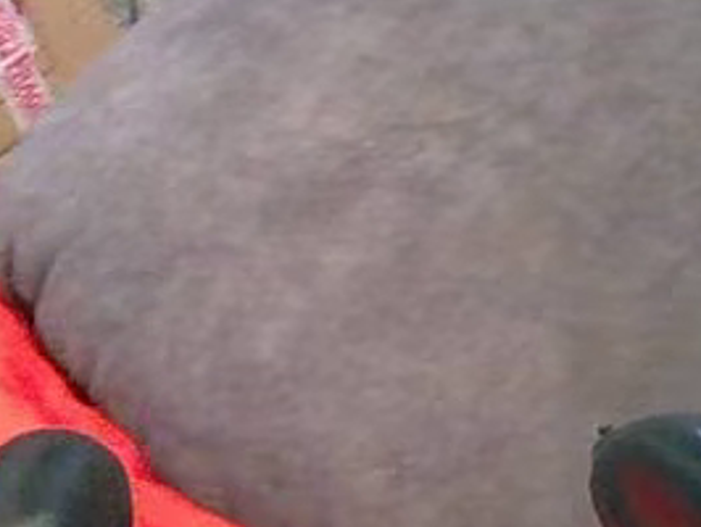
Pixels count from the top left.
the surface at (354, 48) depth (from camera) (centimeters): 30.3
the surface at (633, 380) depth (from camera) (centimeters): 25.6
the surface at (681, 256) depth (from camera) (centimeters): 26.6
